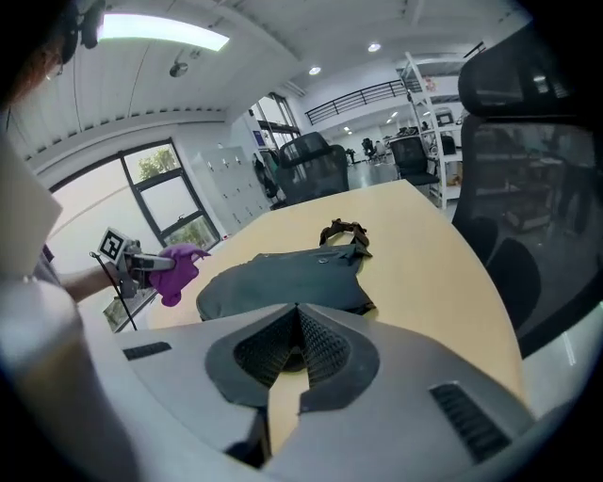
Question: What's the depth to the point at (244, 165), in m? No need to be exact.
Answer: 2.35m

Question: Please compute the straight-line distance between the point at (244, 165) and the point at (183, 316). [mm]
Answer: 2661mm

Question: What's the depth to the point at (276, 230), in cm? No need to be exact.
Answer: 64cm

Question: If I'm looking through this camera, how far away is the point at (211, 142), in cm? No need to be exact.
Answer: 219cm

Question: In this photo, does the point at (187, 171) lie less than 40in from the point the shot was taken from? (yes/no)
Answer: no

